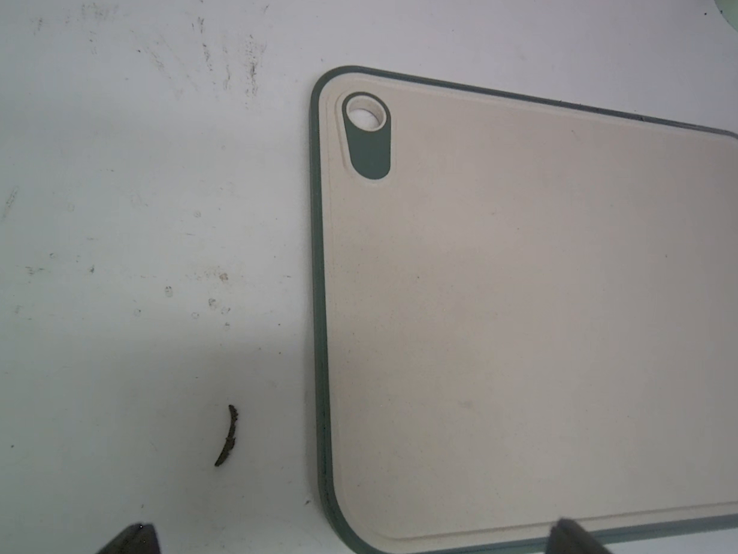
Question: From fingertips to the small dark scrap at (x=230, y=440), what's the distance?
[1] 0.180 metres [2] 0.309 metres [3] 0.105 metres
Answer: 3

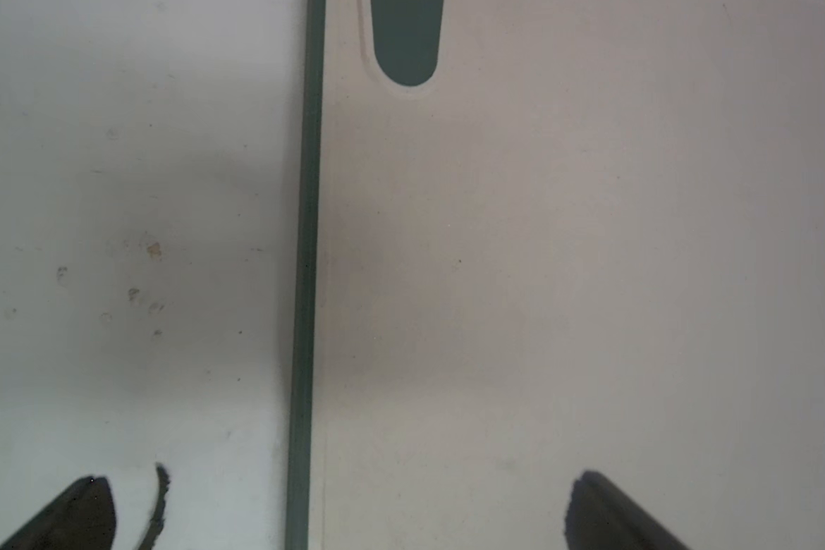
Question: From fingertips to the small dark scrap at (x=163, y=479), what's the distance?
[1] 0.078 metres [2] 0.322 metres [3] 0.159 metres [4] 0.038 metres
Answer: 1

